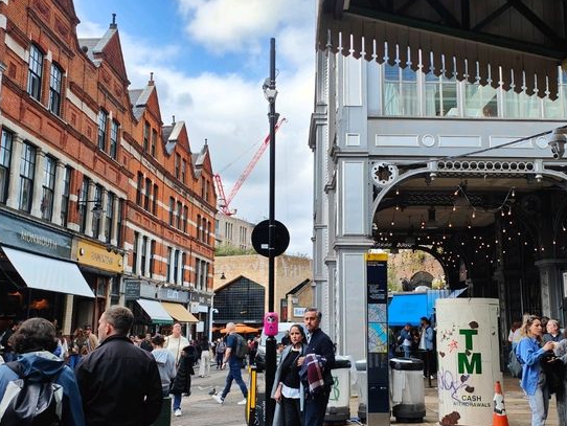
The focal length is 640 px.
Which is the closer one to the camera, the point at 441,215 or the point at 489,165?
the point at 489,165

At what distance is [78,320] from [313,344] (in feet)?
68.9

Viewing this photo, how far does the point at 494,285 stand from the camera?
85.2 ft

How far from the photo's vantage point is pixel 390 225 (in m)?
26.1

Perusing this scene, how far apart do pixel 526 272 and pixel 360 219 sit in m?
9.35

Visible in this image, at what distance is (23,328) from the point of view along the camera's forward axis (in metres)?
3.86

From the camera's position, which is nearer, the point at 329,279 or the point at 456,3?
the point at 456,3

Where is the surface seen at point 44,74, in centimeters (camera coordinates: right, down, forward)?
(-805, -465, 2158)

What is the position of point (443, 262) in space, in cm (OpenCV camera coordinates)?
(792, 244, 3159)

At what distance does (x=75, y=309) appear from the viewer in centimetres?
2612

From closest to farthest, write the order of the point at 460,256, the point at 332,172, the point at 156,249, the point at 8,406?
the point at 8,406, the point at 332,172, the point at 460,256, the point at 156,249

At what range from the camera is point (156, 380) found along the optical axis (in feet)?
15.2

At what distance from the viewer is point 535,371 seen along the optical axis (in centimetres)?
796

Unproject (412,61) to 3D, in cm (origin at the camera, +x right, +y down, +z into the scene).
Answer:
(179, -210, 879)

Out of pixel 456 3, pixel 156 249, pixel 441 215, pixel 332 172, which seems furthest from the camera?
pixel 156 249

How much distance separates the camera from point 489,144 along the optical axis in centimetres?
1593

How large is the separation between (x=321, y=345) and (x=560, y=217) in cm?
1426

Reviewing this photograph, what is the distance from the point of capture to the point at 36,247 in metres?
20.7

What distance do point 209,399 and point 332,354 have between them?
1015cm

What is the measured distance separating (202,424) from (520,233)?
48.4 ft

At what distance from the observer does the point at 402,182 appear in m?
16.2

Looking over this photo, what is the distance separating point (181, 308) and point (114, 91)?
1536 centimetres
